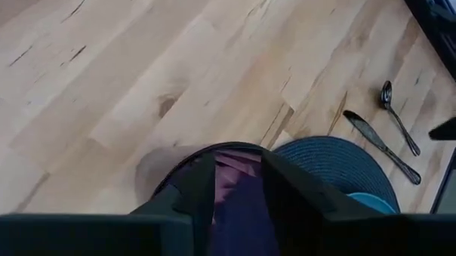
Looking at the gripper, is the knife seen at (x=359, y=123) off to its left or its right?
For the knife seen at (x=359, y=123), it's right.
How far forward along the gripper's pointing direction does the knife seen at (x=359, y=123) sit relative to the gripper's fingertips? Roughly is fine.
Still 10 inches.
